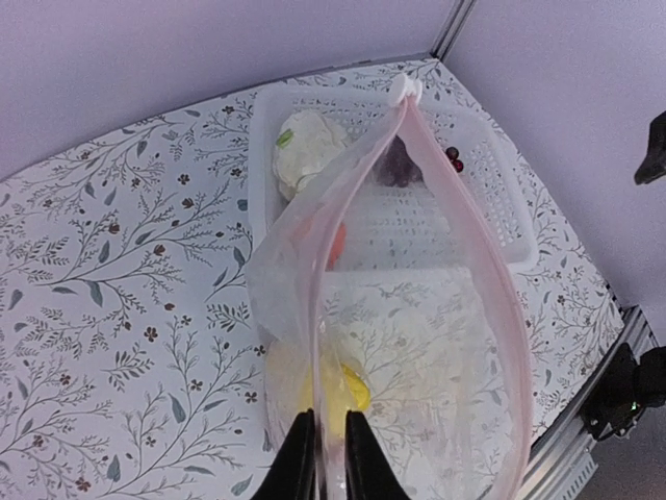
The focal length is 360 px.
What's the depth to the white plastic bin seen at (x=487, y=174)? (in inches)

approximately 17.9 in

